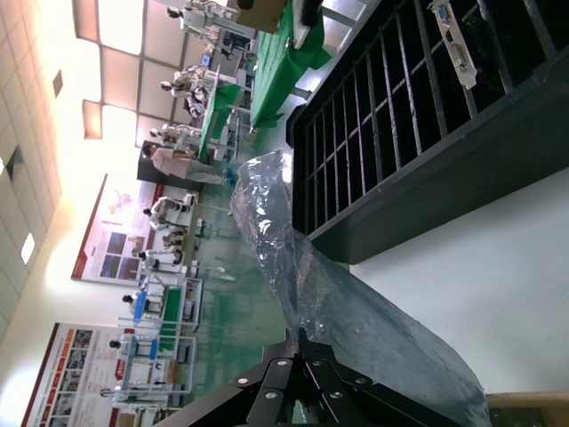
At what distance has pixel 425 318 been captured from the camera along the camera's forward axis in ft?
1.723

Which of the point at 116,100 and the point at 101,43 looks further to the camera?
the point at 116,100

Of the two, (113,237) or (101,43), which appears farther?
(113,237)

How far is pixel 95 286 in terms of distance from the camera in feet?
22.951

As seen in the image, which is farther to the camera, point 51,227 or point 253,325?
point 51,227

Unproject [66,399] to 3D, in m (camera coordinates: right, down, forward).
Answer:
(-3.820, 3.326, 6.105)

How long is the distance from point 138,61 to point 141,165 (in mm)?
2123

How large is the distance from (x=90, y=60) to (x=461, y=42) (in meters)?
8.160

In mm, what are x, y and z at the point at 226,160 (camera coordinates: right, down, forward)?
(-1078, -988, 6748)

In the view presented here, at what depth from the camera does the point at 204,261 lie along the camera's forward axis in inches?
289.49

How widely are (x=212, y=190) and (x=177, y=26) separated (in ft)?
10.445

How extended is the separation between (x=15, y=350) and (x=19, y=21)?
5.397 meters

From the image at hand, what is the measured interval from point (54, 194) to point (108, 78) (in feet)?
8.685

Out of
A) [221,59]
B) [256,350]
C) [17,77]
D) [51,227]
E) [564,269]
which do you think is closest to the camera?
[564,269]

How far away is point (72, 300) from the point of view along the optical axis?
22.211 ft

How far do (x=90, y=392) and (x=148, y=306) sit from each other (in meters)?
1.833

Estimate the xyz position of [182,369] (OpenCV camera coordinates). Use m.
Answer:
(-1.775, 2.816, 6.193)

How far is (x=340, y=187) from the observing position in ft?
1.971

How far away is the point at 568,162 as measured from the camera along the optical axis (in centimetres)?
37.4

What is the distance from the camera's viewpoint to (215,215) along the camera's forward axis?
703.4 centimetres

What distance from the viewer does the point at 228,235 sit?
5.738 metres

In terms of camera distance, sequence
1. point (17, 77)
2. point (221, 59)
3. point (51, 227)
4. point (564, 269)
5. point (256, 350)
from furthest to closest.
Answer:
point (51, 227)
point (221, 59)
point (17, 77)
point (256, 350)
point (564, 269)

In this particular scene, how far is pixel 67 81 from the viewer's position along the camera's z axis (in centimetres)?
672.2
